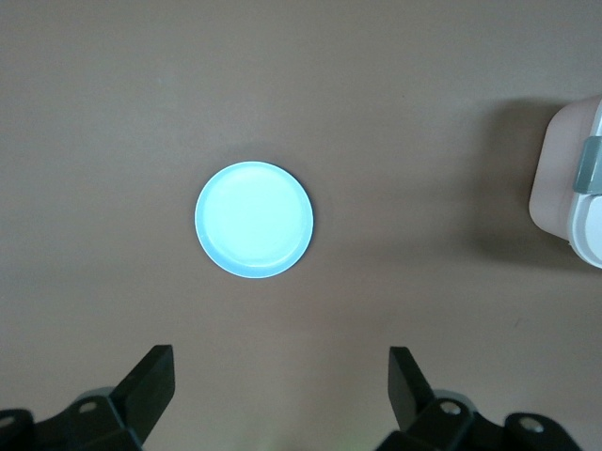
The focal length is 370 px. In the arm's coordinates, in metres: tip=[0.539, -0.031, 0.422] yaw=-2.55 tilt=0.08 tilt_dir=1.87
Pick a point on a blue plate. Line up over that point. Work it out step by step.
Blue plate: pixel (255, 219)
Spot straight below the gripper: (303, 226)
Gap right in the image ≈ -0.077 m
Gap up in the image ≈ 0.012 m
Image right, in the arm's axes = (cos(yaw), sin(yaw)) = (cos(-2.55), sin(-2.55)) = (-0.830, -0.558)
Image up, in the arm's axes = (-sin(yaw), cos(yaw)) = (0.558, -0.830)
Move = gap right × image right + gap up × image up = -0.077 × (-0.830, -0.558) + 0.012 × (0.558, -0.830) = (0.071, 0.033) m
Goal = tip + move = (0.539, -0.031) + (0.071, 0.033) = (0.610, 0.002) m
Length of the move = √(0.071² + 0.033²) = 0.078 m
Lined up already (within 0.02 m)? 0.078 ≥ 0.02, so no
